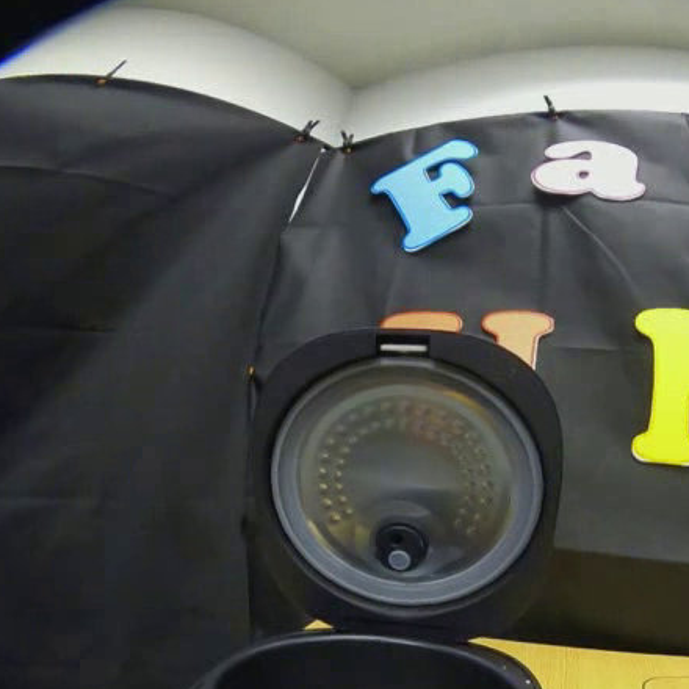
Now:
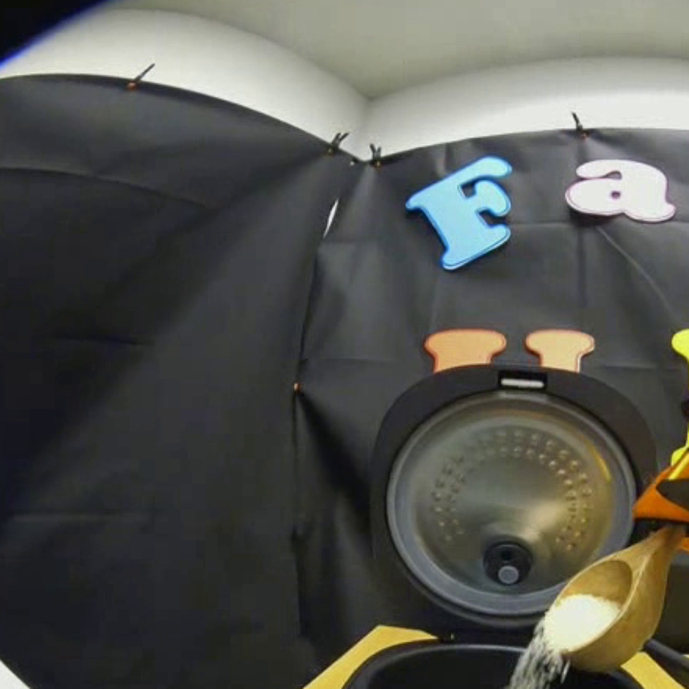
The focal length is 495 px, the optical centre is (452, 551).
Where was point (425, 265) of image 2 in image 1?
[386, 248]
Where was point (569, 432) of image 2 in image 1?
[461, 402]
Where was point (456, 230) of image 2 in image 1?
[418, 213]
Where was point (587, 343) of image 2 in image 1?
[546, 324]
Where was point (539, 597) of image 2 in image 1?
[436, 585]
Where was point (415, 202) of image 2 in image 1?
[380, 186]
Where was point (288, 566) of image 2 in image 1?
[241, 552]
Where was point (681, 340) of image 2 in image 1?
[645, 320]
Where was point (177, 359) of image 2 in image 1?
[133, 344]
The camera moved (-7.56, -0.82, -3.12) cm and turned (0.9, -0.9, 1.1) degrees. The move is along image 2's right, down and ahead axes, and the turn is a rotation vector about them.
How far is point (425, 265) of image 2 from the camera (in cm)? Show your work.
Match in image 1: (386, 248)
Lens distortion: too large to triangulate
Estimated depth ~ 84.5 cm
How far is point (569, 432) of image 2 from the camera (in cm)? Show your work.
Match in image 1: (461, 402)
Lens distortion: too large to triangulate
Estimated depth ~ 33.4 cm
